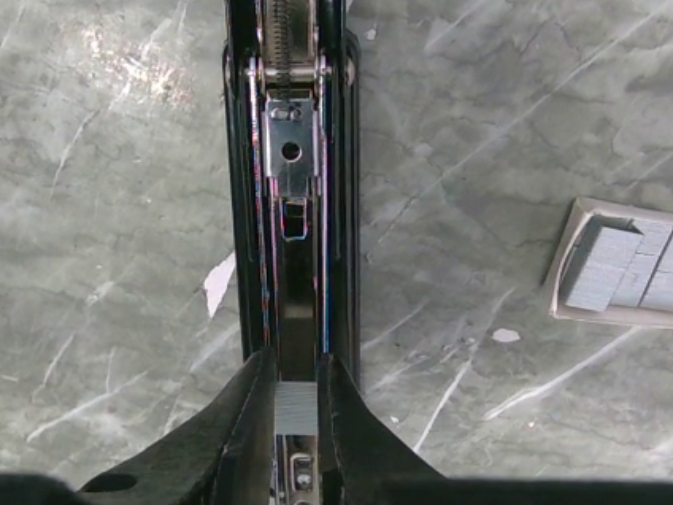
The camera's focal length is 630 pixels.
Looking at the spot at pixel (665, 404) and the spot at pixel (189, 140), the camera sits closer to the spot at pixel (189, 140).
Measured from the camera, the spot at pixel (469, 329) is 19cm away.
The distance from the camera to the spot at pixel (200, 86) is 16cm.
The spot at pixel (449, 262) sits 18cm from the camera.
